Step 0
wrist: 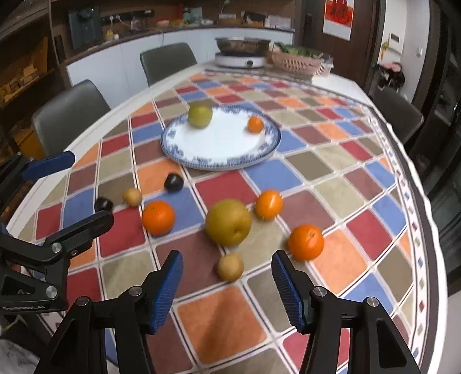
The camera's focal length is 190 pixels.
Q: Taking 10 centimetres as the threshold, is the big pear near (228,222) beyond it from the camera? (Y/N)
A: Y
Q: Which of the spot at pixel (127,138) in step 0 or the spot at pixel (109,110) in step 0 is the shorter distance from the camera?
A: the spot at pixel (127,138) in step 0
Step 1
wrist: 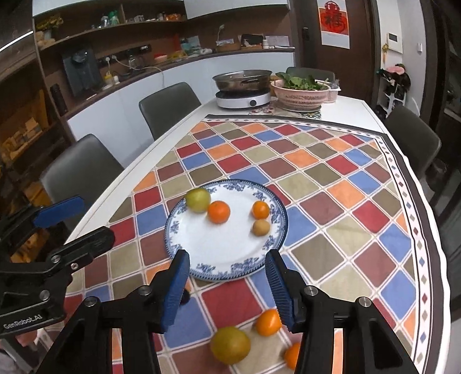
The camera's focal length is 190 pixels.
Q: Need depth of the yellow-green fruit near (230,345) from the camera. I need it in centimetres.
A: 15.3 centimetres
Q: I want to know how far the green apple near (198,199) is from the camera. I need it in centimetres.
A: 34.0 centimetres
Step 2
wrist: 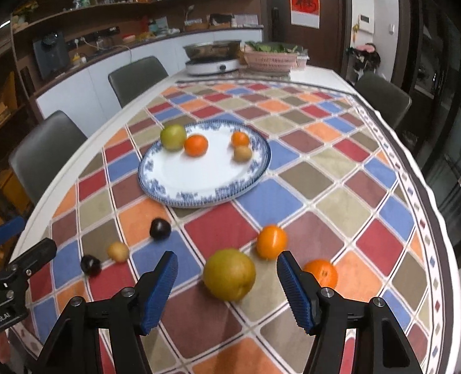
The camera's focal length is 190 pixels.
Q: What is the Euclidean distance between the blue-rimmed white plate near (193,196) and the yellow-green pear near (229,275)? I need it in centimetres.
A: 12.6 centimetres
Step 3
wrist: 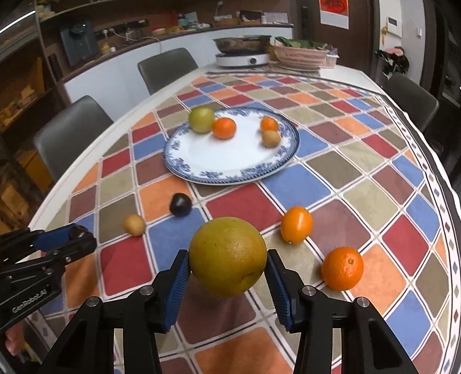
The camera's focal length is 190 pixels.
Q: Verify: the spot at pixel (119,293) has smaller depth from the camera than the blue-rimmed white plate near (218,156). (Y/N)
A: Y
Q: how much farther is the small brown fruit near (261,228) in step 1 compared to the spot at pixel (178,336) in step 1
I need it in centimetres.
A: 9.9 centimetres
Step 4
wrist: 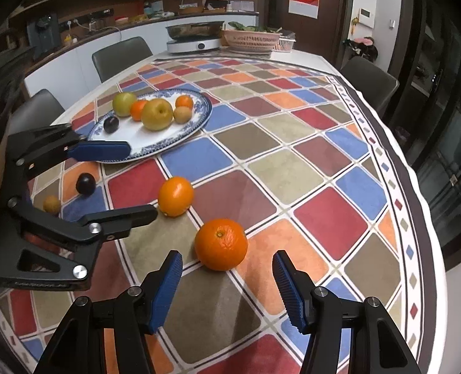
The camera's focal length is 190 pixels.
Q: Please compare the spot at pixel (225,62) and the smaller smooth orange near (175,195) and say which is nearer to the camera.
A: the smaller smooth orange near (175,195)
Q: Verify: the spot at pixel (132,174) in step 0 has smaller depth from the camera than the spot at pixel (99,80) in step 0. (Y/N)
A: Y
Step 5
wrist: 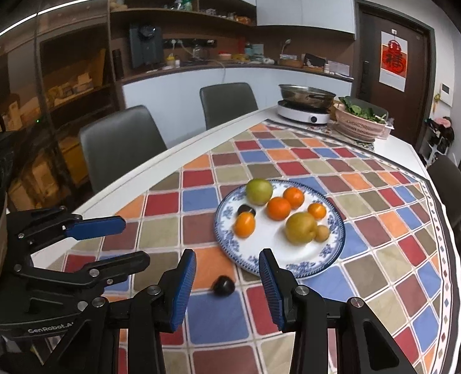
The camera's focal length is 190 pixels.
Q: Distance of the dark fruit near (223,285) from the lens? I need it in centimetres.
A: 20.5 centimetres
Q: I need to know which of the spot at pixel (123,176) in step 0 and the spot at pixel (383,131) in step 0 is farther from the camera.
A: the spot at pixel (383,131) in step 0
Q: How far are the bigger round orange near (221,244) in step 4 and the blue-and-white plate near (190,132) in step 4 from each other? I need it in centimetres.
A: 16.1 centimetres
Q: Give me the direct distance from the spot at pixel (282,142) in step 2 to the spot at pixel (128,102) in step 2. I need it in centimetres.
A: 77.2 centimetres
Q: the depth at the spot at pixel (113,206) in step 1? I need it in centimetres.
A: 42.4 centimetres
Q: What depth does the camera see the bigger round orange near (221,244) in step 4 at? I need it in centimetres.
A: 12.6 centimetres
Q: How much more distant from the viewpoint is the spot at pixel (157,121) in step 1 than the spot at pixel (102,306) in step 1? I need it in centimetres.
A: 79.1 centimetres
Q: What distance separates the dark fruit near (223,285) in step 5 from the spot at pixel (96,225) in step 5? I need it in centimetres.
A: 15.4 centimetres
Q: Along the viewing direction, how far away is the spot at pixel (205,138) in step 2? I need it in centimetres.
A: 30.9 centimetres
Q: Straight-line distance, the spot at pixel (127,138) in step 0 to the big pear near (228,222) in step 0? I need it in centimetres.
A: 31.6 centimetres
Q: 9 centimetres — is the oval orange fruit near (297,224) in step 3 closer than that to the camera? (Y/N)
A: N
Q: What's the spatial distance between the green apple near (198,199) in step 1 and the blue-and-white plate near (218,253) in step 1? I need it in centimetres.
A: 10.2 centimetres
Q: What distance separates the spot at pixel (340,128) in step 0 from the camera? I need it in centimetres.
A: 40.0 centimetres
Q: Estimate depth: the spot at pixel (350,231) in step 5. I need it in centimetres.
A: 28.6 centimetres
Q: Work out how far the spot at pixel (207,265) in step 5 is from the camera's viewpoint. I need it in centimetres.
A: 24.9 centimetres
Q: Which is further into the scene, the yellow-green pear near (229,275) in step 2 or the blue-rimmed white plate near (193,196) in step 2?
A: the blue-rimmed white plate
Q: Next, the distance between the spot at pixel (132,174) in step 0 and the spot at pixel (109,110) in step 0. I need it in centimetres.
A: 73.4 centimetres
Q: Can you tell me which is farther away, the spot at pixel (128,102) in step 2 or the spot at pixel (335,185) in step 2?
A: the spot at pixel (128,102) in step 2
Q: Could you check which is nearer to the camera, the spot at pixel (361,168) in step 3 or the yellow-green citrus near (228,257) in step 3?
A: the yellow-green citrus near (228,257) in step 3
